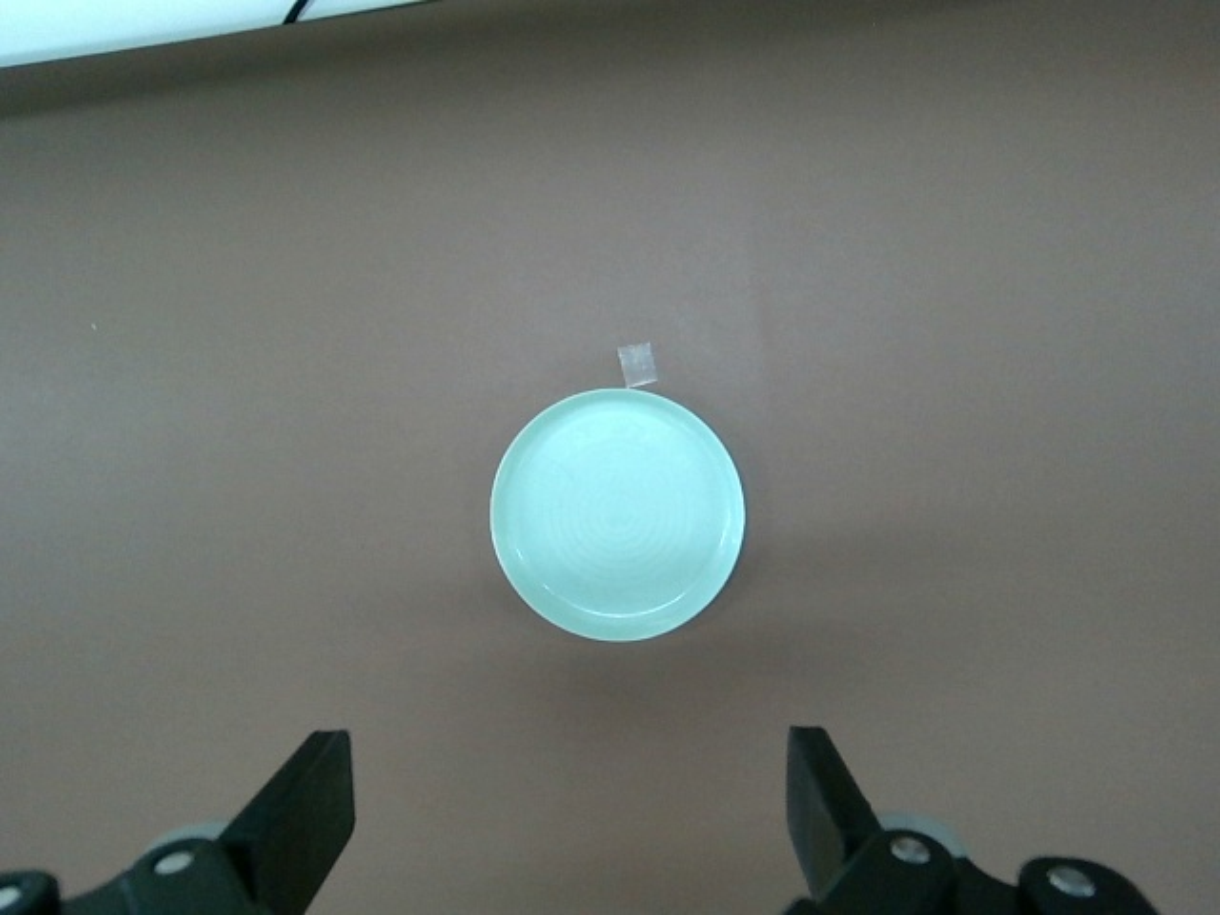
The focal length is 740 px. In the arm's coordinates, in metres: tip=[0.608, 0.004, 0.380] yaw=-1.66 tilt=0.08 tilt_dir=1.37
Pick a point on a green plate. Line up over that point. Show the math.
Green plate: pixel (616, 490)
Where the gripper would land: (643, 508)
Error right in the image: about -0.019 m
Error up in the image: about 0.013 m
Image right, in the arm's axes = (cos(yaw), sin(yaw)) = (cos(-1.66), sin(-1.66)) = (-0.089, -0.996)
Image up, in the arm's axes = (-sin(yaw), cos(yaw)) = (0.996, -0.089)
Move = error right * image right + error up * image up = -0.019 * (-0.089, -0.996) + 0.013 * (0.996, -0.089) = (0.015, 0.018) m
Target = tip + move = (0.608, 0.004) + (0.015, 0.018) = (0.623, 0.022) m
Distance to move = sqrt(0.015^2 + 0.018^2) = 0.023 m
Lined up to begin with (within 0.02 m)? 0.023 >= 0.02, so no
